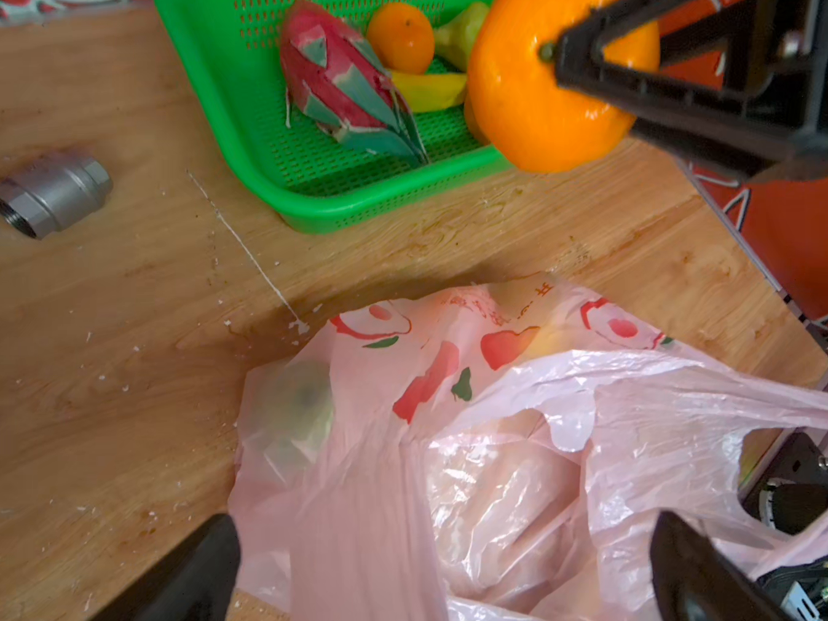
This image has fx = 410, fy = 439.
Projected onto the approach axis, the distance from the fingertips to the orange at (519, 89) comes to 4.7 inches.
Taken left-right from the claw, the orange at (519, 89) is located 1.3 inches right.
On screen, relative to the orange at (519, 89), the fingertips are lower.
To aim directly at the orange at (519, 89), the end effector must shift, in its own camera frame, up.
